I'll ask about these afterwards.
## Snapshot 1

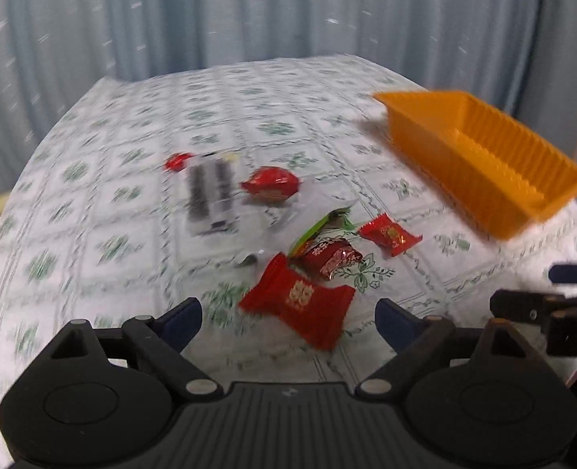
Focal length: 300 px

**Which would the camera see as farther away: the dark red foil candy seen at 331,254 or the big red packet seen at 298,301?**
The dark red foil candy

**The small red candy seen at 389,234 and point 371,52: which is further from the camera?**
Point 371,52

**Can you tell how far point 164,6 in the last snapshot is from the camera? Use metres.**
~0.579m

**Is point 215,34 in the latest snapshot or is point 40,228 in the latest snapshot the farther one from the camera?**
Point 215,34 in the latest snapshot

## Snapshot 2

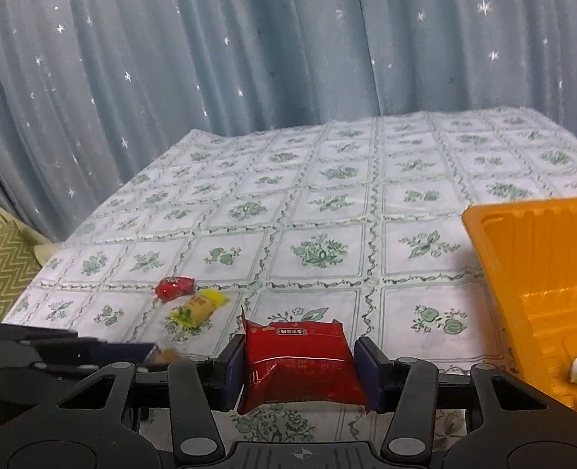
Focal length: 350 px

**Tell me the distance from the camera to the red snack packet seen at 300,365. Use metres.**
~0.120m

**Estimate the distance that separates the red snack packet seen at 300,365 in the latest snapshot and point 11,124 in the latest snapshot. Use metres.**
~1.334m

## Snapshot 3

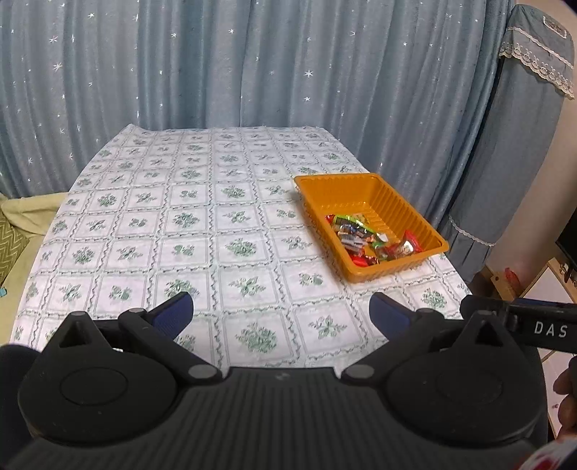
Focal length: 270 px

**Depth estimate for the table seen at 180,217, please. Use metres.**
~0.507m

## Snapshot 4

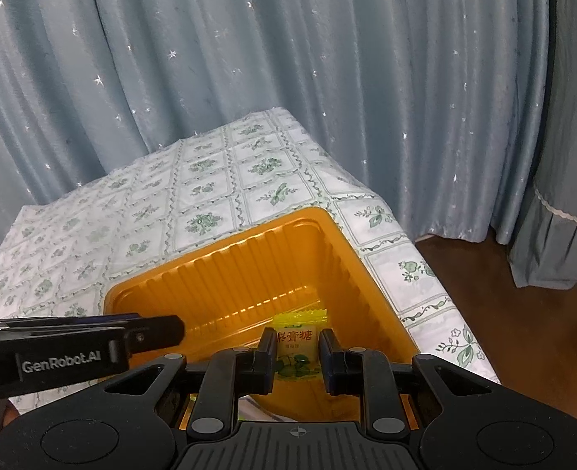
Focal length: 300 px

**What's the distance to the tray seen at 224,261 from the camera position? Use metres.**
~0.257m

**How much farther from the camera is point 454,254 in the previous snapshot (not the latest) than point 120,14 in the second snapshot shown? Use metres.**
0.648m

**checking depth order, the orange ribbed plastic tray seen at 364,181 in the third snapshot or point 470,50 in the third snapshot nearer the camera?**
The orange ribbed plastic tray seen at 364,181 in the third snapshot

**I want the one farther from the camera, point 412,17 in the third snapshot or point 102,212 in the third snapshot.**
Point 412,17 in the third snapshot

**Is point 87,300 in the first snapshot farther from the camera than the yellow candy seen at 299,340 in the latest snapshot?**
Yes

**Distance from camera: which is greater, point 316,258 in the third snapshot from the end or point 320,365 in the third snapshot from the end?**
Point 316,258 in the third snapshot from the end

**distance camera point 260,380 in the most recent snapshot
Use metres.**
~0.087m

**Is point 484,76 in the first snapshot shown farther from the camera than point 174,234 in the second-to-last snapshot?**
Yes

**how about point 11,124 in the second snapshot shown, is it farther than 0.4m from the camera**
Yes

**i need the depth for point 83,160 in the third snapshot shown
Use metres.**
~0.856m

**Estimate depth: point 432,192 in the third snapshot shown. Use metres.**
~1.377m

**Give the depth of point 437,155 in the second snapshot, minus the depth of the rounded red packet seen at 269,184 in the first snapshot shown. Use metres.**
0.178m

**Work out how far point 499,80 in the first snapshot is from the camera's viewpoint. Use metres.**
~0.969m

